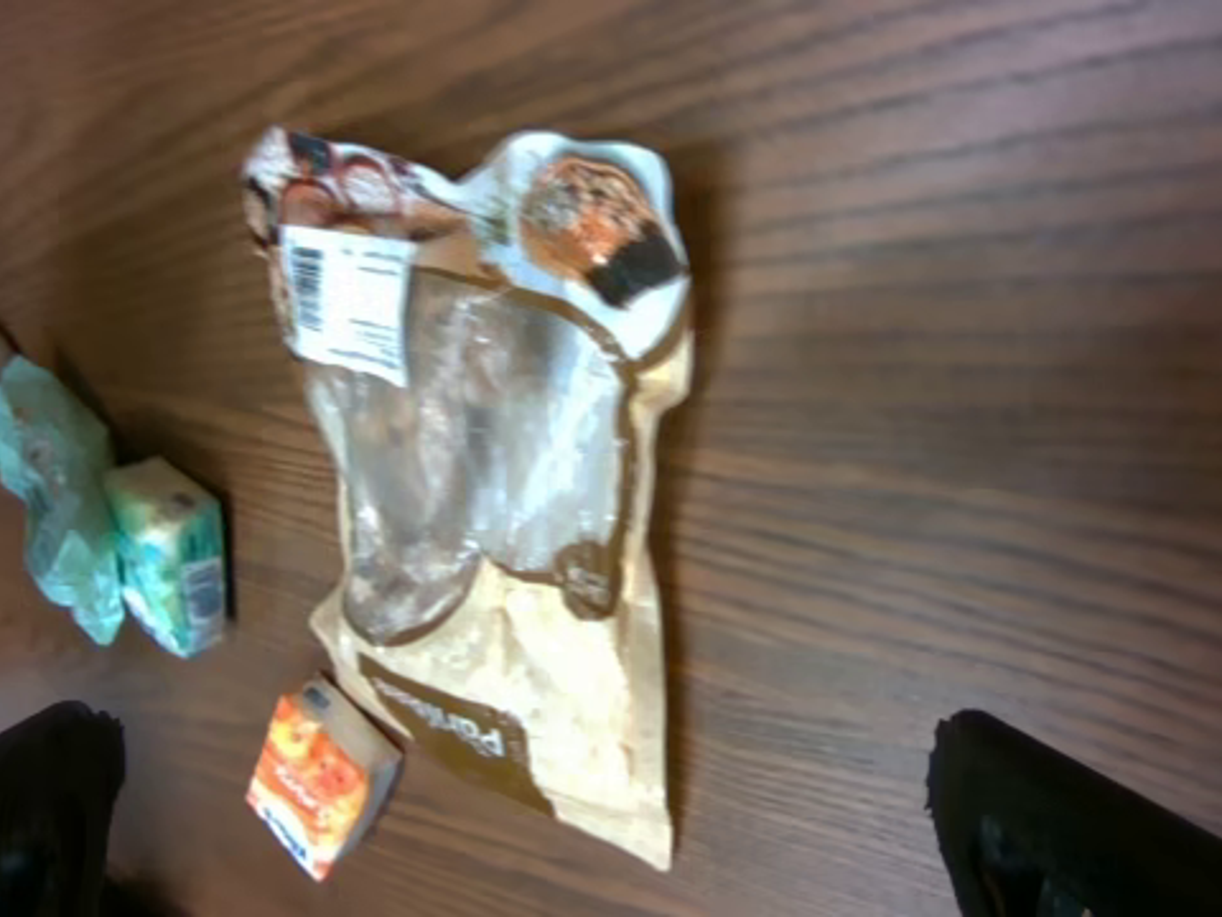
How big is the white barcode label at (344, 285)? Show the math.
Real size ≈ 3.7 cm
Edge pixels: (338, 366), (349, 236)
Size in the image = √((349 − 338)² + (366 − 236)²) = 130 px
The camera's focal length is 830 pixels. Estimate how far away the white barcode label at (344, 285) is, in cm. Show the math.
Depth = focal length × real size / size in the image = 830 × 3.7 / 130 = 23.6 cm
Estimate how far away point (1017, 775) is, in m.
0.08
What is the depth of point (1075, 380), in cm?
16.8
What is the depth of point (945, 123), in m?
0.17
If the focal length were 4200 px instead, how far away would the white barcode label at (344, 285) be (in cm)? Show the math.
Depth = focal length × real size / size in the image = 4200 × 3.7 / 130 = 119.5 cm
